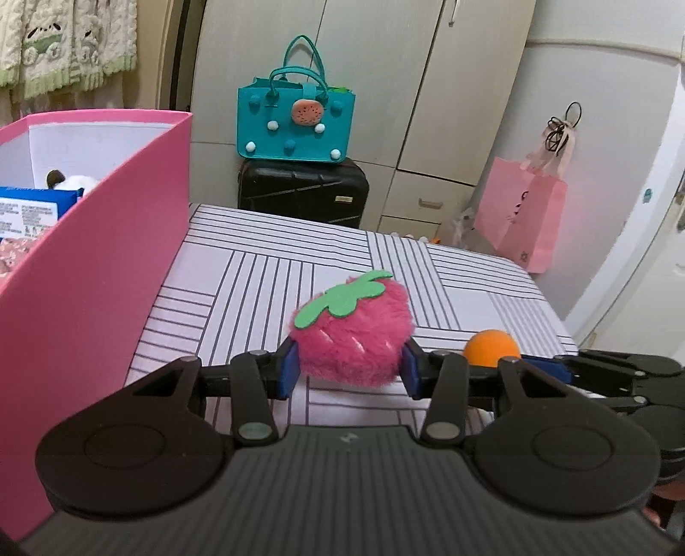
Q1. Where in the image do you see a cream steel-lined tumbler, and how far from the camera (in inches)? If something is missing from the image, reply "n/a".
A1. n/a

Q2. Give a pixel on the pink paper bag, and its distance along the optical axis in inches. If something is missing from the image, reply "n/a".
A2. column 522, row 222, 31 inches

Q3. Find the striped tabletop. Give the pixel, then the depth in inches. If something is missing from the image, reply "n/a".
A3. column 471, row 282, 13 inches

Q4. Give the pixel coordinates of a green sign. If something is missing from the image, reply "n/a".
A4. n/a

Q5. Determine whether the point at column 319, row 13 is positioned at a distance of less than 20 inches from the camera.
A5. No.

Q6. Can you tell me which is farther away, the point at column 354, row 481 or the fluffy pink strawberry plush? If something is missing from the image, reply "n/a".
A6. The fluffy pink strawberry plush.

